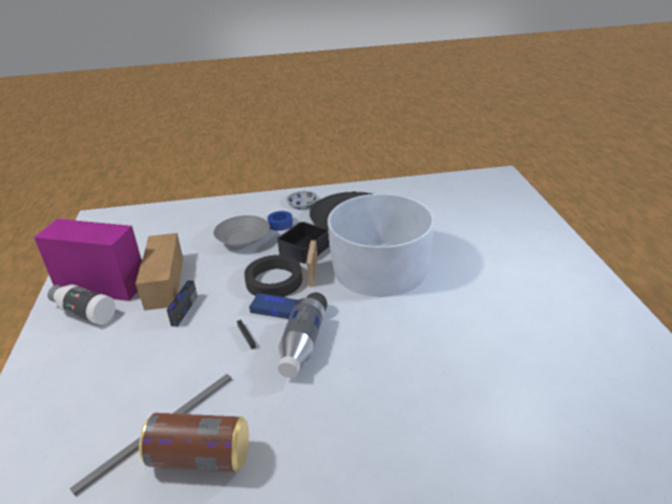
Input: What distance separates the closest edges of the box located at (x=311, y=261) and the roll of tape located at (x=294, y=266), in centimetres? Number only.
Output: 1.3
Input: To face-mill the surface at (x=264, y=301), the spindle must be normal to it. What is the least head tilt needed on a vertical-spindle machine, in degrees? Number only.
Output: 0
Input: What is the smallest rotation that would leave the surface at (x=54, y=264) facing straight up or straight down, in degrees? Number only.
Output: 90
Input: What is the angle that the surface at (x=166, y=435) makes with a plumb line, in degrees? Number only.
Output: 62
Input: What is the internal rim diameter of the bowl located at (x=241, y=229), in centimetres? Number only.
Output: 11.0
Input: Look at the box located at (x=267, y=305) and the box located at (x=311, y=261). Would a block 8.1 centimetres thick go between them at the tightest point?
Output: no
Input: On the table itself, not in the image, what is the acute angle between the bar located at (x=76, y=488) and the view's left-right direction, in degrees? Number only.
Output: 48
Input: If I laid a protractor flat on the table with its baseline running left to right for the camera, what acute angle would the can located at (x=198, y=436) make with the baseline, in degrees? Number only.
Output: 6
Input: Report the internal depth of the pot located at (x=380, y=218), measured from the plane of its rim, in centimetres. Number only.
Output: 10.5
